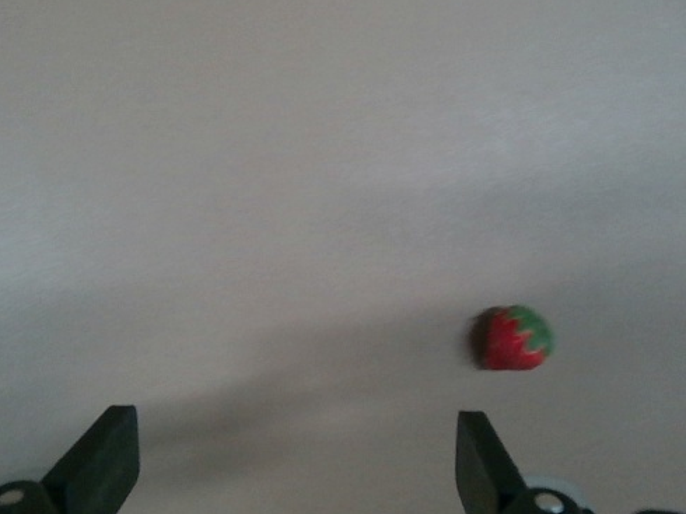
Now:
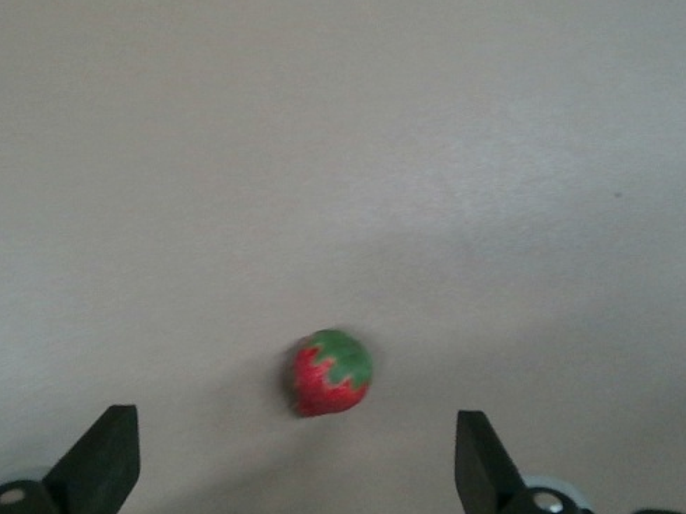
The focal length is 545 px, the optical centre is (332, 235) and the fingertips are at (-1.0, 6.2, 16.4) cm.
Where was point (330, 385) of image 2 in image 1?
[528, 351]
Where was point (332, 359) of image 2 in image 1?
[531, 331]
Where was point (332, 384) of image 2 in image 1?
[529, 350]
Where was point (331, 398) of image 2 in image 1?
[524, 361]
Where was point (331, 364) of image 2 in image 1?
[530, 335]
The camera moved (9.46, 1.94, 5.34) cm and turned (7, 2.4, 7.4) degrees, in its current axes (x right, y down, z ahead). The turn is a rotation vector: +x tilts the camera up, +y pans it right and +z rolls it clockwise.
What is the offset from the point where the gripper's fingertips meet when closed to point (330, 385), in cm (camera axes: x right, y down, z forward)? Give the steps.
Match in image 1: (528, 351)
Lens distortion: small
Corrected for the turn = (528, 351) rotated by (-7, -2.4, -7.4) degrees = (526, 395)
Disparity in x = 526 - 330 = 196 px
Pixels from centre = 526 - 332 = 194 px
Depth = (focal length × move right - pixels from centre × move ahead) / disparity = (545 × 9.46 - 194 × 5.34) / 196 = (5155.7 - 1035.96) / 196 = 4119.74 / 196 = 21.0 cm
Right of the camera = (x - centre x) × depth / focal length = (330 - 332) × 21.0 / 545 = -0.1 cm
Down from the camera = (y - centre y) × depth / focal length = (385 - 235) × 21.0 / 545 = 5.8 cm
From the fingertips = (right, down, depth) - fingertips = (-0.1, 5.8, 21.0) - (-1.0, 6.2, 16.4) = (0.9, -0.4, 4.6) cm
If I closed now, would that point be between the fingertips? no
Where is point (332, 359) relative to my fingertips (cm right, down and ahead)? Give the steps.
Match in image 1: (531, 331)
Lens distortion: small
Corrected for the turn = (531, 331) rotated by (-7, -2.4, -7.4) degrees = (525, 374)
Disparity in x = 525 - 332 = 193 px
Pixels from centre = 525 - 332 = 193 px
Depth = (focal length × move right - pixels from centre × move ahead) / disparity = (545 × 9.46 - 193 × 5.34) / 193 = (5155.7 - 1030.62) / 193 = 4125.08 / 193 = 21.4 cm
Right of the camera = (x - centre x) × depth / focal length = (332 - 332) × 21.4 / 545 = 0.0 cm
Down from the camera = (y - centre y) × depth / focal length = (359 - 235) × 21.4 / 545 = 4.9 cm
From the fingertips = (right, down, depth) - fingertips = (0.0, 4.9, 21.4) - (-1.0, 6.2, 16.4) = (1.0, -1.3, 5.0) cm
If I closed now, would that point be between the fingertips? no
